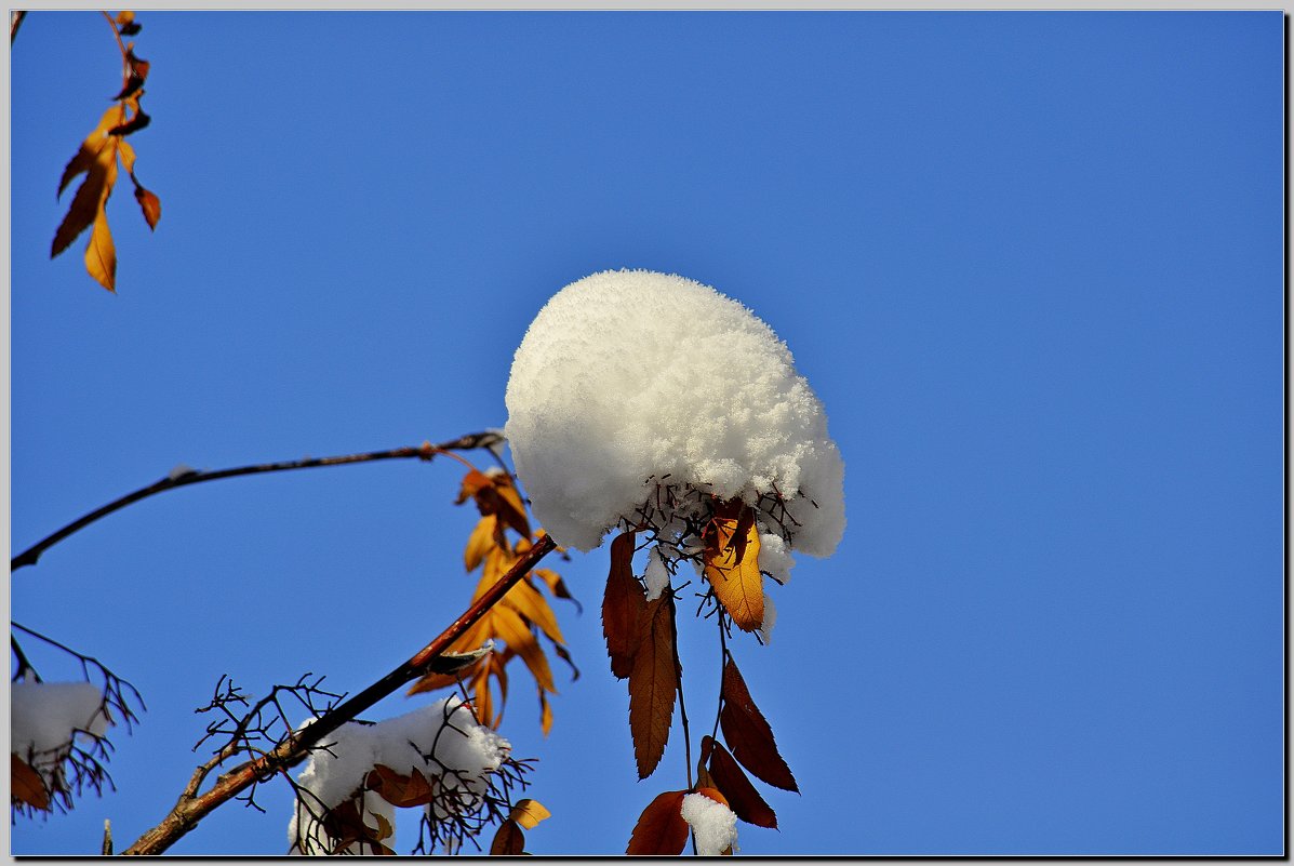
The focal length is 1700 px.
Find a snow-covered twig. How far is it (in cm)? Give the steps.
Position in the image: (329, 721)
Endpoints: (127, 853), (554, 546)
Size in pixels = √((554 − 127)² + (853 − 546)²) = 526 px
Physical size ≈ 14.8 cm
Depth = focal length × physical size / size in pixels = 1700 × 14.8 / 526 = 47.8 cm
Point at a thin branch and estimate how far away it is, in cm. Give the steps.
Position in the image: (262, 467)
Endpoints: (9, 561), (494, 433)
Size in pixels = √((494 − 9)² + (561 − 433)²) = 502 px
Physical size ≈ 16.0 cm
Depth = focal length × physical size / size in pixels = 1700 × 16.0 / 502 = 54.2 cm
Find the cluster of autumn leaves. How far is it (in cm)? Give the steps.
Position in the image: (664, 674)
Endpoints: (714, 503), (726, 852)
Size in pixels = √((726 − 714)² + (852 − 503)²) = 349 px
Physical size ≈ 9.2 cm
Depth = focal length × physical size / size in pixels = 1700 × 9.2 / 349 = 44.8 cm
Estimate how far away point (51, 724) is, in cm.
48.0
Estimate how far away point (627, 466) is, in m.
0.438
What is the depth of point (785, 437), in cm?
44.5
